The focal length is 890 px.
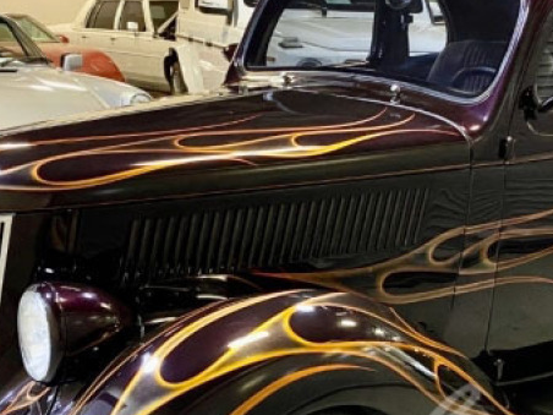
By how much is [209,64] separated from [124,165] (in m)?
6.83

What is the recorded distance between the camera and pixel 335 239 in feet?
7.42

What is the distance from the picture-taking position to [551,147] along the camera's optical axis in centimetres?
251

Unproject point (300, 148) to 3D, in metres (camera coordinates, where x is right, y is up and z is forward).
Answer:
(0.06, 0.14, 2.23)

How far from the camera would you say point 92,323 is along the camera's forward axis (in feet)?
6.26

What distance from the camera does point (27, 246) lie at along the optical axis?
78.5 inches

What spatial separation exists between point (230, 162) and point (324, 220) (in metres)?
0.29

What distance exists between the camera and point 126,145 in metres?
2.16

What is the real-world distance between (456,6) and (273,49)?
84cm

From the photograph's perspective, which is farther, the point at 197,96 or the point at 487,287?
the point at 197,96

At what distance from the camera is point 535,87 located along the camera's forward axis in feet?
8.14

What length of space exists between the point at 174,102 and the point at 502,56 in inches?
38.7

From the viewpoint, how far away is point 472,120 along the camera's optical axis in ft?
7.90

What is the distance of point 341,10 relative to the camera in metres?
3.30

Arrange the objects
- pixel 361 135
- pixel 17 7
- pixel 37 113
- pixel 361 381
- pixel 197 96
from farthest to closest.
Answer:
pixel 17 7, pixel 37 113, pixel 197 96, pixel 361 135, pixel 361 381

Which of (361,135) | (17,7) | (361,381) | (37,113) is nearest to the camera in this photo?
(361,381)

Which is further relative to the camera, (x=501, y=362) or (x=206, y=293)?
(x=501, y=362)

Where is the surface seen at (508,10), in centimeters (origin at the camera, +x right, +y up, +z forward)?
(66, 56, 254)

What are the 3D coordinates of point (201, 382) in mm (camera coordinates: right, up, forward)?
(-146, -342, 1731)

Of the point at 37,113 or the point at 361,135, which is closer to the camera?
the point at 361,135

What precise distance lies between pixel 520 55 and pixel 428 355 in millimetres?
909

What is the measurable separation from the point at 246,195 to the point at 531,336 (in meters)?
1.07

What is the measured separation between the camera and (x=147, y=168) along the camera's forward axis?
6.77ft
